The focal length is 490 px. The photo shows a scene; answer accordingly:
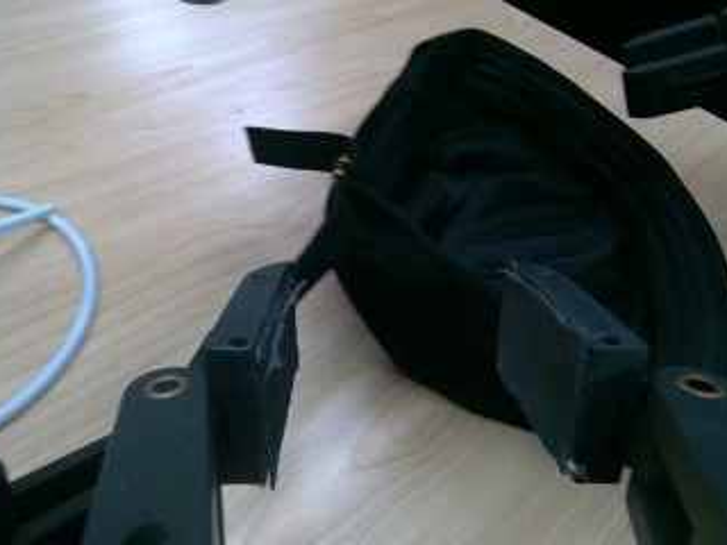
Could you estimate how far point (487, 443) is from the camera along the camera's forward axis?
0.636ft

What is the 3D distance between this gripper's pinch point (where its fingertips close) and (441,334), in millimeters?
98

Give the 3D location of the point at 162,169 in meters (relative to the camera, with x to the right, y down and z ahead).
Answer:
(-0.111, -0.057, 0.266)

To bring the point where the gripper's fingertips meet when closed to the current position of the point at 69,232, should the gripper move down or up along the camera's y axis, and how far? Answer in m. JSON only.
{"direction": "up", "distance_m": 0.025}

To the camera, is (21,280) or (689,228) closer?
(21,280)

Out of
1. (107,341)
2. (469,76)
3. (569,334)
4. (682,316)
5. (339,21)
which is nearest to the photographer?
(569,334)

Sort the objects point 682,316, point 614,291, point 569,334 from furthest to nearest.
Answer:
point 614,291 > point 682,316 > point 569,334

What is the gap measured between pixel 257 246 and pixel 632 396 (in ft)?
0.637

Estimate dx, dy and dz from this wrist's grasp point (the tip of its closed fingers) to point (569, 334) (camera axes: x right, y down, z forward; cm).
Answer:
(2.5, 0.3, -3.6)

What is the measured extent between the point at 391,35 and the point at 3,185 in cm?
29.7

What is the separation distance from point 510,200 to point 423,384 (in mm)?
119

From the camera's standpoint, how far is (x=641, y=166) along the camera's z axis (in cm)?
25.7

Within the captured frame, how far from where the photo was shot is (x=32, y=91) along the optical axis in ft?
0.960

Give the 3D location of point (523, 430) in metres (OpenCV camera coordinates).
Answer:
(0.064, 0.063, 0.199)

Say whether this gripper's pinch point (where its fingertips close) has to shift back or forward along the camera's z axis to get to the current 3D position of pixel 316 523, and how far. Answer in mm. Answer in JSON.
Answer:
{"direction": "forward", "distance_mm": 55}

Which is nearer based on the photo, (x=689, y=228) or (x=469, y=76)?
(x=689, y=228)

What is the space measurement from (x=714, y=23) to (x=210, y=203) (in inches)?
10.01

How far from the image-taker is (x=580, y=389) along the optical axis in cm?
7.3

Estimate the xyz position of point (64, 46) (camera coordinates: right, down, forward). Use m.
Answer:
(-0.205, -0.155, 0.327)

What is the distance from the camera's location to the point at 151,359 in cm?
19.6

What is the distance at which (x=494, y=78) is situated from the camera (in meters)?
0.265

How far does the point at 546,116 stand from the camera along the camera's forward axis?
0.269 m

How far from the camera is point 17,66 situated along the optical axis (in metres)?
0.307

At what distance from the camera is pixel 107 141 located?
10.78 inches

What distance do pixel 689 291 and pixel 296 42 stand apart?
307 mm

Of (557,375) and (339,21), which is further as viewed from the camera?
(339,21)

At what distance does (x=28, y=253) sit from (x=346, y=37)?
0.281 meters
